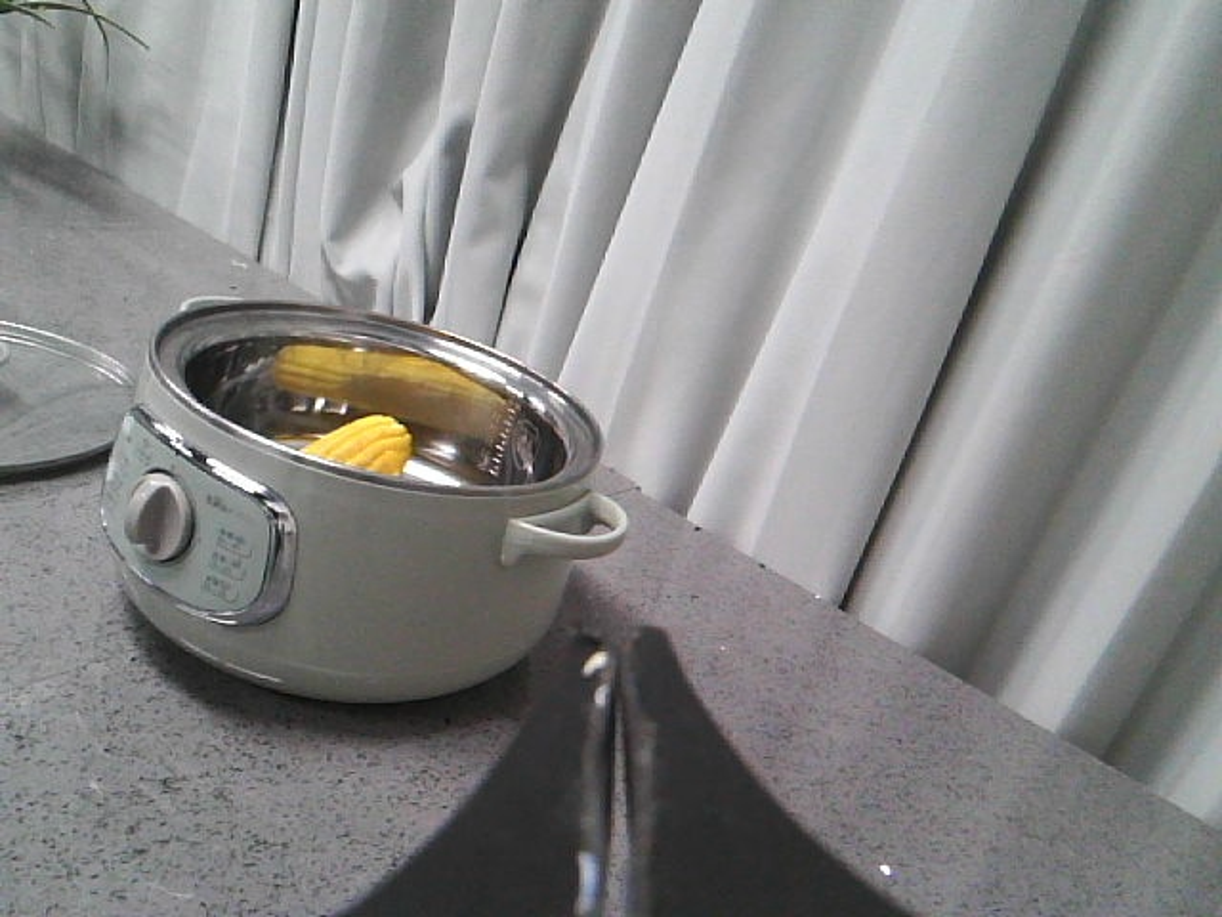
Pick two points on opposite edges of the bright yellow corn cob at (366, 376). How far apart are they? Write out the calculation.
True size ≈ 13.8 cm
Endpoints: (279, 352), (503, 414)
Size in pixels = √((503 - 279)² + (414 - 352)²) = 232 px
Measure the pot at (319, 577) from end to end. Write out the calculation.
True size ≈ 22.4 cm
Endpoints: (113, 448), (572, 563)
Size in pixels = √((572 - 113)² + (563 - 448)²) = 473 px
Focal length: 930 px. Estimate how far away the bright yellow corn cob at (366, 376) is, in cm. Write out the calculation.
Distance from the camera = focal length · true size / size in pixels = 930 · 13.8 / 232 = 55.3 cm
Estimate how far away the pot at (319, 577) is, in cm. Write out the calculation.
Distance from the camera = focal length · true size / size in pixels = 930 · 22.4 / 473 = 44.0 cm
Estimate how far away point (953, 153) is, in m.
0.647
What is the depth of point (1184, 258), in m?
0.630
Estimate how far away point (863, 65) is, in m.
0.704
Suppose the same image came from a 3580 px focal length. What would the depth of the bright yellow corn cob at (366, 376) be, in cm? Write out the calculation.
Distance from the camera = focal length · true size / size in pixels = 3580 · 13.8 / 232 = 212.9 cm
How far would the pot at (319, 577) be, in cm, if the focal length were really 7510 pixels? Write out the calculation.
Distance from the camera = focal length · true size / size in pixels = 7510 · 22.4 / 473 = 355.7 cm
